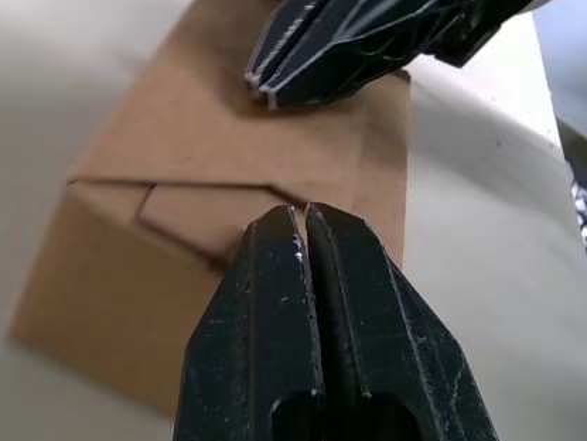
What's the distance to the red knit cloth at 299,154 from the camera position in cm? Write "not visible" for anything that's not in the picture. not visible
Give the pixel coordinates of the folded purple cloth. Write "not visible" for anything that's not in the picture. not visible
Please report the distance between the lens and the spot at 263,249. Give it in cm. About 7.6 cm.
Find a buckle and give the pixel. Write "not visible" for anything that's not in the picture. not visible
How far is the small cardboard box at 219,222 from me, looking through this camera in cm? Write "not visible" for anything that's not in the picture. About 9.7 cm.
